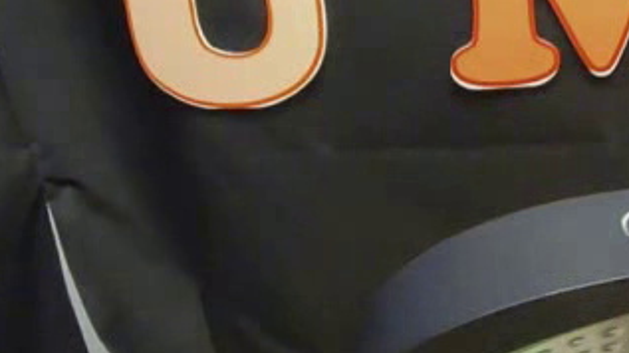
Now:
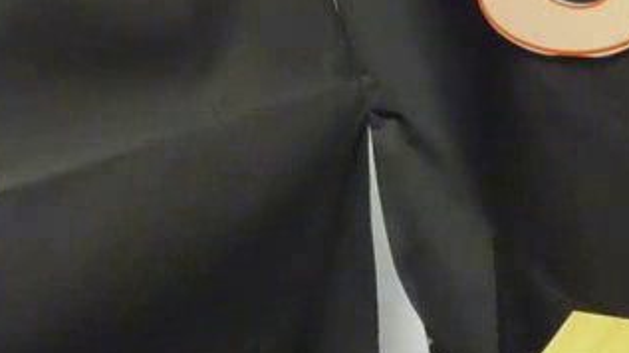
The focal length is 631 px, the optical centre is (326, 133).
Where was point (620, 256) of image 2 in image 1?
[320, 305]
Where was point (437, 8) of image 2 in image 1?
[104, 64]
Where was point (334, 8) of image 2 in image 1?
out of view
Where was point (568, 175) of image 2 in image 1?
[249, 229]
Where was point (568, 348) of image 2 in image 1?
out of view
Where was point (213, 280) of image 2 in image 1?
out of view
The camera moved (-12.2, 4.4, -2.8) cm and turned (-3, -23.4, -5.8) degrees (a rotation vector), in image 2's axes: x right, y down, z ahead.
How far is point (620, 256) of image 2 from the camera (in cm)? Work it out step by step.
In image 1: (320, 305)
Lens distortion: too large to triangulate
Depth by eye: about 84.3 cm
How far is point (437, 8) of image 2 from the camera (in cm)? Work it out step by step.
In image 1: (104, 64)
Lens distortion: too large to triangulate
Depth by eye: about 98.2 cm
